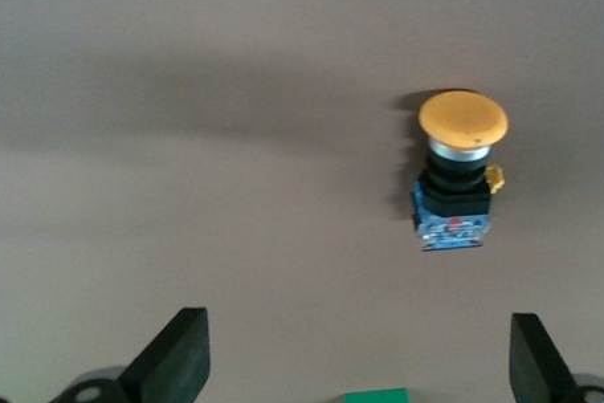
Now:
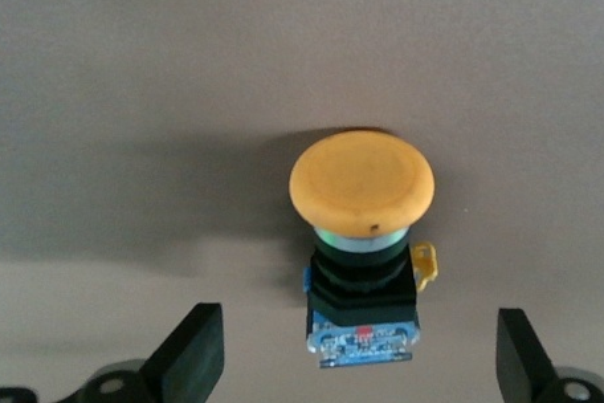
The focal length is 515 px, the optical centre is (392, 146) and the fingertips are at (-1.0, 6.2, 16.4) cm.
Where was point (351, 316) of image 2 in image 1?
[450, 209]
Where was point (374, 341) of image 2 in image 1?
[460, 229]
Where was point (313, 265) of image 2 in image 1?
[424, 173]
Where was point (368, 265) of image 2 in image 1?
[463, 172]
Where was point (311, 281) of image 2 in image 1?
[422, 185]
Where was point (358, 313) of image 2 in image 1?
[455, 206]
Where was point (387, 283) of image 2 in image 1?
[474, 185]
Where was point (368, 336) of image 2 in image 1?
[458, 225]
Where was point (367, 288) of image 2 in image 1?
[461, 188]
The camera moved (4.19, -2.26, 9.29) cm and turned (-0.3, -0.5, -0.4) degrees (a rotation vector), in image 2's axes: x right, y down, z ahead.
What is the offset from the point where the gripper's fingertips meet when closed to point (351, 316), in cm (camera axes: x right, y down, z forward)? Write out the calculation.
Same point in image 1: (450, 209)
Lens distortion: small
With the camera's turn undone = (450, 209) rotated by (0.3, 0.5, 0.4) degrees = (454, 207)
Disparity in y = 207 - 316 = -109 px
Pixels from centre = 207 - 146 = 61 px
Depth = (focal length * move down - pixels from centre * move ahead) / disparity = (515 * (-2.26) - 61 * 9.29) / (-109) = (-1163.9 - 566.69) / (-109) = -1730.59 / (-109) = 15.9 cm
Right of the camera = (x - centre x) * depth / focal length = (351 - 392) * 15.9 / 515 = -1.3 cm
Down from the camera = (y - centre y) * depth / focal length = (316 - 146) * 15.9 / 515 = 5.2 cm
Offset = (right, down, depth) - fingertips = (-1.3, 5.2, 15.9) - (-1.0, 6.2, 16.4) = (-0.3, -1.0, -0.5) cm
Between the fingers? yes
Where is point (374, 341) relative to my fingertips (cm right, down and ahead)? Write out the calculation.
Same point in image 1: (460, 229)
Lens distortion: small
With the camera's turn undone = (460, 229) rotated by (0.3, 0.5, 0.4) degrees = (464, 227)
Disparity in y = 227 - 341 = -114 px
Pixels from centre = 227 - 146 = 81 px
Depth = (focal length * move down - pixels from centre * move ahead) / disparity = (515 * (-2.26) - 81 * 9.29) / (-114) = (-1163.9 - 752.49) / (-114) = -1916.39 / (-114) = 16.8 cm
Right of the camera = (x - centre x) * depth / focal length = (374 - 392) * 16.8 / 515 = -0.6 cm
Down from the camera = (y - centre y) * depth / focal length = (341 - 146) * 16.8 / 515 = 6.4 cm
Offset = (right, down, depth) - fingertips = (-0.6, 6.4, 16.8) - (-1.0, 6.2, 16.4) = (0.4, 0.2, 0.4) cm
Between the fingers? yes
